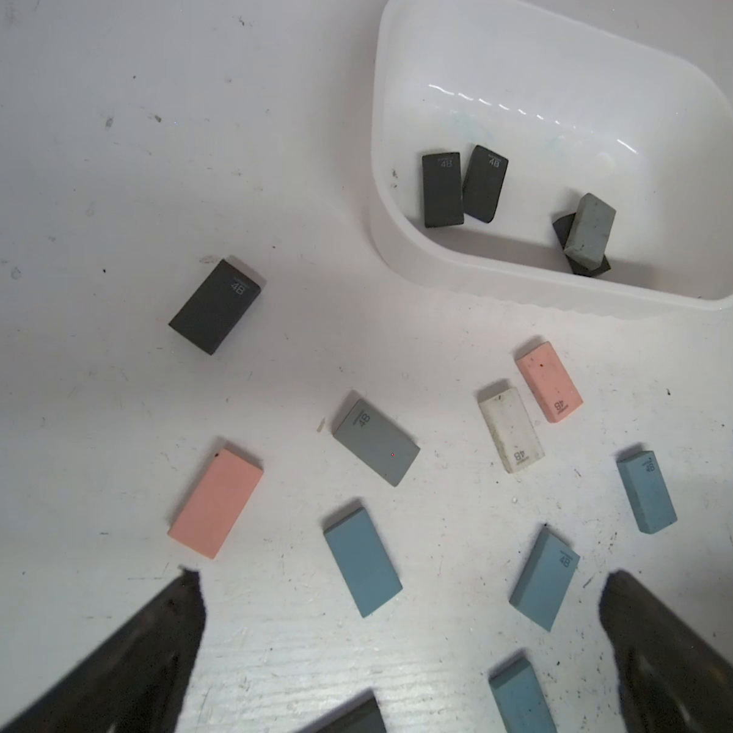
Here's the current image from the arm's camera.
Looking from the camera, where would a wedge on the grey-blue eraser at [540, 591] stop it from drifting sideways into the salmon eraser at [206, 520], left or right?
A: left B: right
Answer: A
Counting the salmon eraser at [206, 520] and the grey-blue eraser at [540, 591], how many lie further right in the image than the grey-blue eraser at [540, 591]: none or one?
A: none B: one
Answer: A
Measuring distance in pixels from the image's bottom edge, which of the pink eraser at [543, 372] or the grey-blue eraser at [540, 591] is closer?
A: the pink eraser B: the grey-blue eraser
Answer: B
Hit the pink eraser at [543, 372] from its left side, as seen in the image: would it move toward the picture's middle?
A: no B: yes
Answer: A
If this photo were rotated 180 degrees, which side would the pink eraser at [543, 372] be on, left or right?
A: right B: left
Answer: B
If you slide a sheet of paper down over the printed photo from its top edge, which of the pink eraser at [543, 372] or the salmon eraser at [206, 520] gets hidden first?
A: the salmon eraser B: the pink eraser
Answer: B
